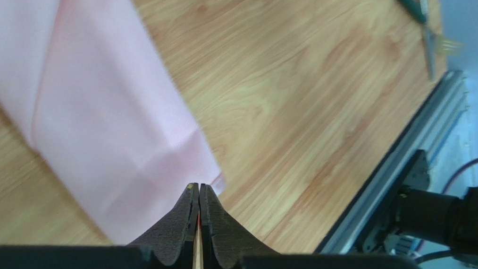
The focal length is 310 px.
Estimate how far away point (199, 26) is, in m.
0.21
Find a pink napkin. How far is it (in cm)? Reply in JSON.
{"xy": [50, 37], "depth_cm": 15.5}
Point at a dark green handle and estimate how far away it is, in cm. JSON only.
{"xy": [409, 3], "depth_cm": 37.5}
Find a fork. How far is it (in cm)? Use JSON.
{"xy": [447, 47], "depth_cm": 45.6}
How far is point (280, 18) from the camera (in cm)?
25.9
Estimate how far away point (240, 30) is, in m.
0.23
